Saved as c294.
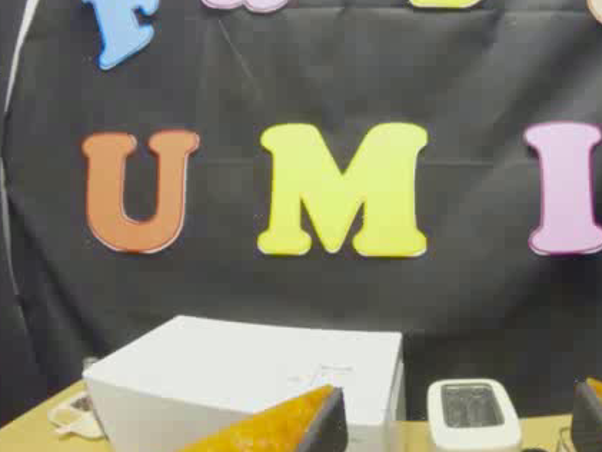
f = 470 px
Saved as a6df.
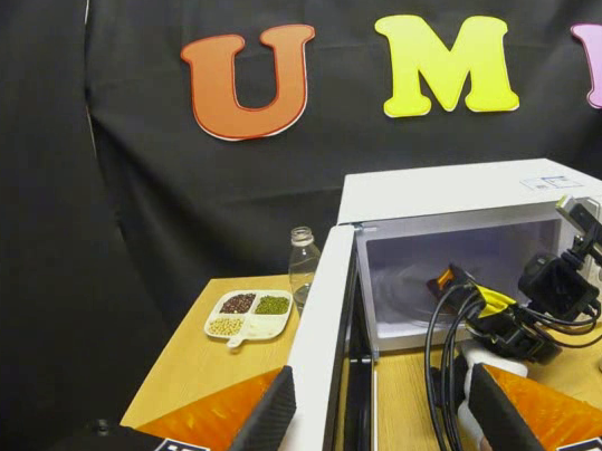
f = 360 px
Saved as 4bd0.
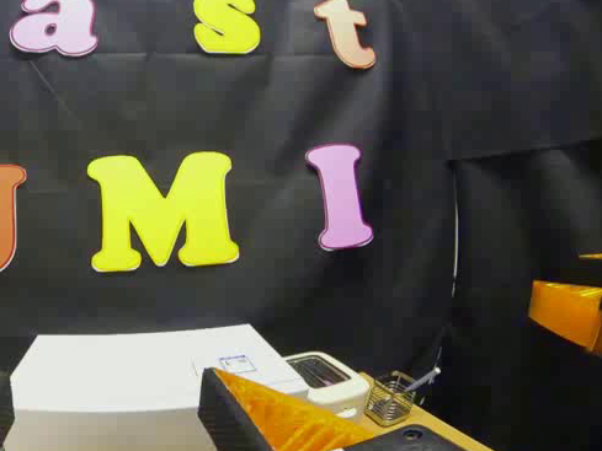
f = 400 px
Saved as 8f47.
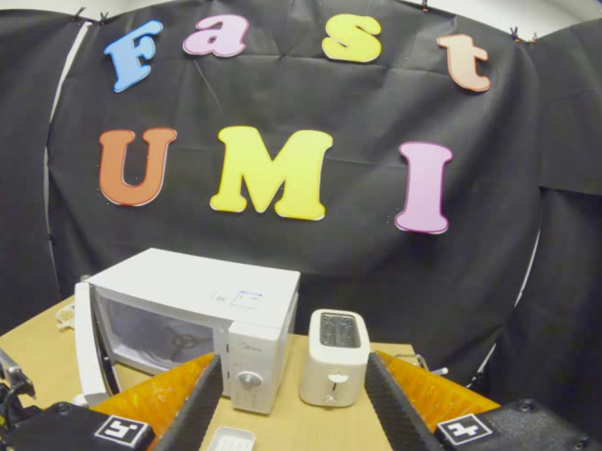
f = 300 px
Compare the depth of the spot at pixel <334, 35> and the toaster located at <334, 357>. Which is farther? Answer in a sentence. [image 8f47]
Of the spot at pixel <334, 35> and the toaster located at <334, 357>, the camera is farther from the spot at pixel <334, 35>.
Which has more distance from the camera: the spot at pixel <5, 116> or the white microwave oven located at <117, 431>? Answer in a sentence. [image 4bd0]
Seen from the camera, of the white microwave oven located at <117, 431> and the spot at pixel <5, 116> the further one is the spot at pixel <5, 116>.
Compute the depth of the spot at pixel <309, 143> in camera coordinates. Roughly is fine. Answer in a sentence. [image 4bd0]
The range from the camera to the spot at pixel <309, 143> is 98 cm.
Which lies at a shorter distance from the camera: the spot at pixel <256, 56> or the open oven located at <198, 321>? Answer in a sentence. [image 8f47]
In the comparison between the spot at pixel <256, 56> and the open oven located at <198, 321>, the closer to the camera is the open oven located at <198, 321>.
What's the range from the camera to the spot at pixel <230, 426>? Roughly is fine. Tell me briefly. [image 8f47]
The spot at pixel <230, 426> sits 41 cm from the camera.
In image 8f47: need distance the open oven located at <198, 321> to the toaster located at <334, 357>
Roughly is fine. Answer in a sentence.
Going straight from the open oven located at <198, 321> to the toaster located at <334, 357> covers 26 cm.
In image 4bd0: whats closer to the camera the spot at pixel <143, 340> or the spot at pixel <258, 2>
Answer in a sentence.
For the spot at pixel <143, 340> versus the spot at pixel <258, 2>, closer to the camera is the spot at pixel <143, 340>.
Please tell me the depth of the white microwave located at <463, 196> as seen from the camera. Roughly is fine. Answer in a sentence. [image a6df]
The white microwave located at <463, 196> is at a depth of 40 cm.
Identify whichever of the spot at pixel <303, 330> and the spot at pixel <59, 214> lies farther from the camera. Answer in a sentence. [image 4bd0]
Of the spot at pixel <303, 330> and the spot at pixel <59, 214>, the one farther from the camera is the spot at pixel <303, 330>.
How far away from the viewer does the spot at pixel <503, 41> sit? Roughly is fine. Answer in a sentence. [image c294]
The range from the camera to the spot at pixel <503, 41> is 86 cm.
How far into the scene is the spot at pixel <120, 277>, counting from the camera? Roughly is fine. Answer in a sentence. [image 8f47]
The distance between the lens and the spot at pixel <120, 277> is 52 cm.
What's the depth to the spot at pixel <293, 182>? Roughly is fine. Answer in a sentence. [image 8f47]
The spot at pixel <293, 182> appears at a camera distance of 91 cm.
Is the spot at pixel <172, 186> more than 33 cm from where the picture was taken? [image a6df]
yes
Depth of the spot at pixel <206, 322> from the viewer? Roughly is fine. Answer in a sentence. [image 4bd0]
The spot at pixel <206, 322> is at a depth of 86 cm.
